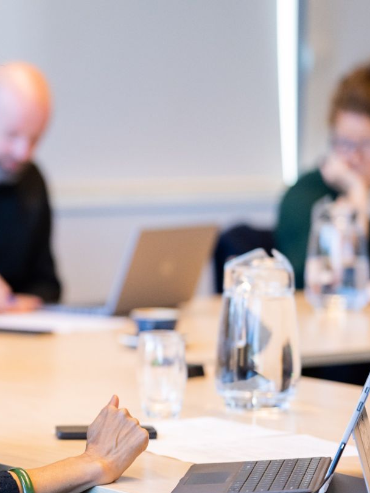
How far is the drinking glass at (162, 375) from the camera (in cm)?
417.8
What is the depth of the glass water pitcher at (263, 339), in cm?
421.5
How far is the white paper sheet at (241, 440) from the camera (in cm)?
402.8
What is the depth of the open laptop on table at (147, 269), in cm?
506.2
